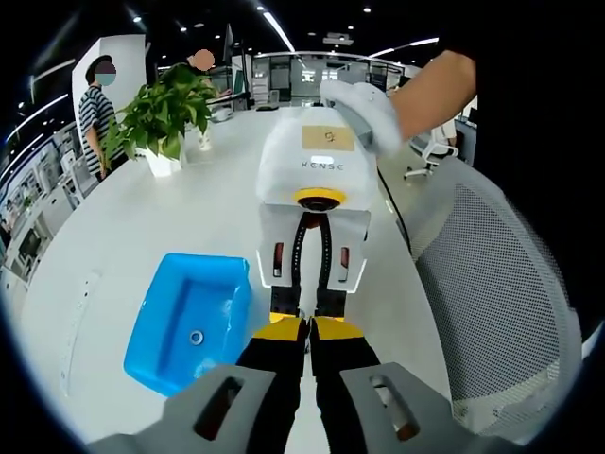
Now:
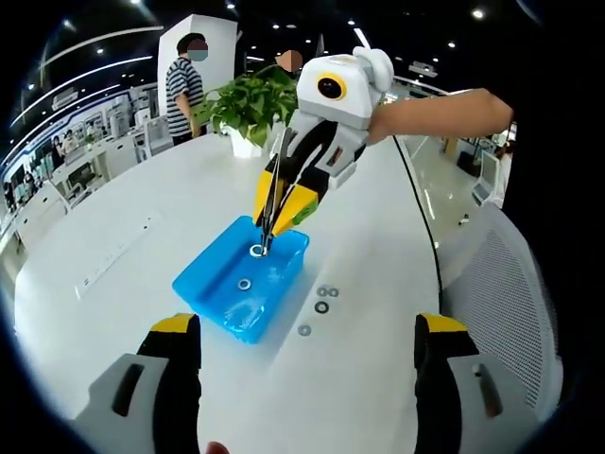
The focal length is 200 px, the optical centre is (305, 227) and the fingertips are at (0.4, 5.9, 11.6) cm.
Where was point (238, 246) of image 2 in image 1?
[176, 290]
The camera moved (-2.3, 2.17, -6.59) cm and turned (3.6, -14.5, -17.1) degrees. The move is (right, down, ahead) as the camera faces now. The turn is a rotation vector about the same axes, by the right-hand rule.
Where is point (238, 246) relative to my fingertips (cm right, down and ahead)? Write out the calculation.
Match in image 1: (176, 290)
Lens distortion: too large to triangulate
Estimated depth ≈ 31.4 cm
Right of the camera ≈ -11.0 cm
Down from the camera ≈ 3.0 cm
Offset = (right, down, depth) − fingertips = (-11.0, 3.0, 31.4) − (0.4, 5.9, 11.6) = (-11.4, -2.9, 19.8) cm
Between the fingers? no
